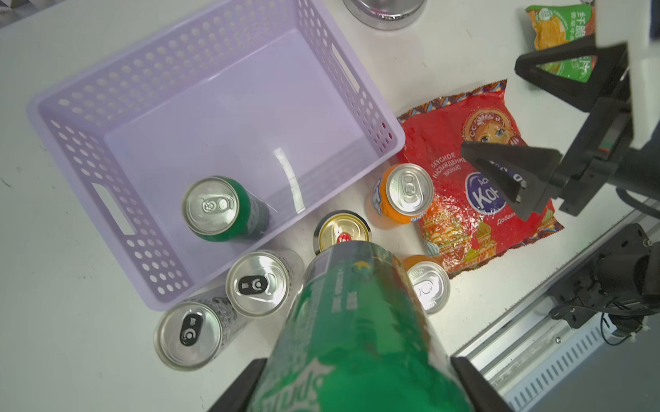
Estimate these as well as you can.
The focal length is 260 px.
depth to the pale-lilac perforated plastic basket seen at (74,138) (cm): 31.9
the point at (450,101) observed depth (cm): 39.2
deeper of the point at (214,188) and the point at (92,255): point at (92,255)
Distance (the pale-lilac perforated plastic basket seen at (74,138), the point at (155,148)) (cm): 8.0
viewer distance to the point at (60,231) (cm): 36.6
the point at (509,325) distance to camera (cm): 38.5
nearest to cam (the point at (155,148)|the point at (217,405)): point at (217,405)
